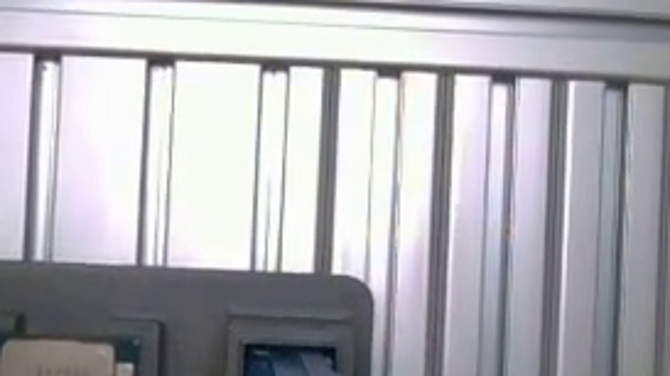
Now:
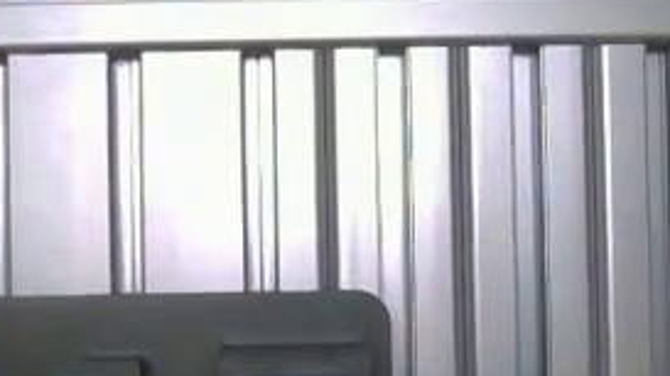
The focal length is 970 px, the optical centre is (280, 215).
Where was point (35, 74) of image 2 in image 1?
[83, 73]
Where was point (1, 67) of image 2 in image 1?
[54, 65]
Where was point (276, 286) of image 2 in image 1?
[277, 267]
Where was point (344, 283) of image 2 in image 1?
[336, 269]
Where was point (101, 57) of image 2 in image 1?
[141, 62]
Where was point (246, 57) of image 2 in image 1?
[265, 71]
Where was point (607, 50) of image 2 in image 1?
[573, 86]
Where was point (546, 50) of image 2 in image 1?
[521, 83]
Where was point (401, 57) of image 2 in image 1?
[397, 80]
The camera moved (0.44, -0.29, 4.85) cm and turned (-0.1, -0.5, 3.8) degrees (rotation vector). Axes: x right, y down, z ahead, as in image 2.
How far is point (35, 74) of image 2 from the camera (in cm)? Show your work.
Same point in image 1: (83, 73)
Lens distortion: small
Corrected for the turn = (83, 73) rotated by (0.1, 0.5, -3.8) degrees = (83, 85)
Shift in x = 83 − 35 = 48 px
Pixels from centre = 83 − 280 = -197 px
Depth = (focal length × move right − pixels from centre × move ahead) / shift = (970 × 0.44 − (-197) × 4.85) / 48 = (426.8 − (-955.45)) / 48 = 1382.25 / 48 = 28.8 cm
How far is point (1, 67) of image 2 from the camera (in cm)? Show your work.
Same point in image 1: (54, 65)
Lens distortion: small
Corrected for the turn = (54, 65) rotated by (0.1, 0.5, -3.8) degrees = (53, 79)
Shift in x = 53 − 1 = 52 px
Pixels from centre = 53 − 280 = -227 px
Depth = (focal length × move right − pixels from centre × move ahead) / shift = (970 × 0.44 − (-227) × 4.85) / 52 = (426.8 − (-1100.95)) / 52 = 1527.75 / 52 = 29.4 cm
